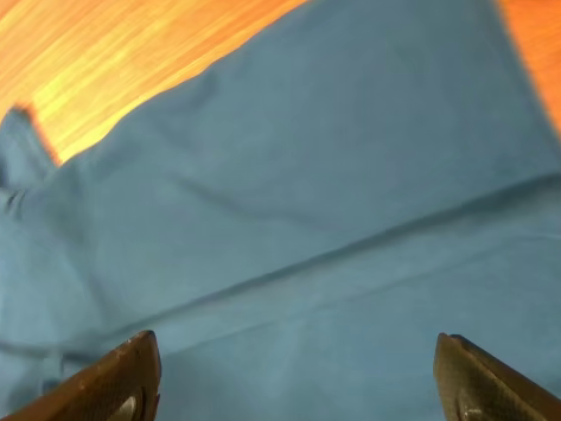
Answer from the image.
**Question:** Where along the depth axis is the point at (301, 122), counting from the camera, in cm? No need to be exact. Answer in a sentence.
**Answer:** Seen from the camera, the point at (301, 122) lies at a depth of 31 cm.

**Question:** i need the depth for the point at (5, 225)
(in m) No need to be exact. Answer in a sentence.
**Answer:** The point at (5, 225) lies at roughly 0.49 m from the camera.

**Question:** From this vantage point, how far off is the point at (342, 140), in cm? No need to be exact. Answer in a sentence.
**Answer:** Relative to the camera, the point at (342, 140) sits at a depth of 29 cm.

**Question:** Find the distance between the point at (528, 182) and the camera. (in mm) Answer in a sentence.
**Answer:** From the lens, the point at (528, 182) is about 233 mm away.

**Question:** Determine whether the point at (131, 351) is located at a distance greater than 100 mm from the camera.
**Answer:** no

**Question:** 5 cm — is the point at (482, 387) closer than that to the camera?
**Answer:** no

